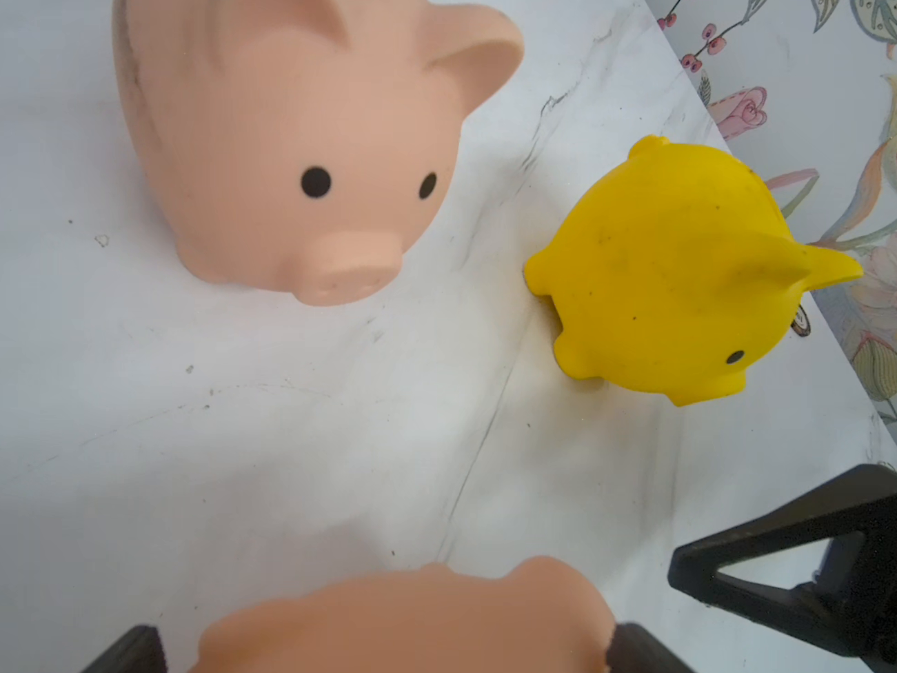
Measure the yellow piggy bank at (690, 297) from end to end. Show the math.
Physical size ≈ 10.4 cm
Edge pixels: (586, 193), (755, 361)
Size in the image = √((755 - 586)² + (361 - 193)²) = 238 px
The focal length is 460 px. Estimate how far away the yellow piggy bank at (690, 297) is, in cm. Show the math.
Distance from the camera = focal length · physical size / size in the image = 460 · 10.4 / 238 = 20.1 cm
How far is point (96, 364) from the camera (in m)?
0.148
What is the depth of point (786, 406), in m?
0.374
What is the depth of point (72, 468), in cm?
13.7
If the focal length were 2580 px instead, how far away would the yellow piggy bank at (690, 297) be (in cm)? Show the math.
Distance from the camera = focal length · physical size / size in the image = 2580 · 10.4 / 238 = 112.7 cm
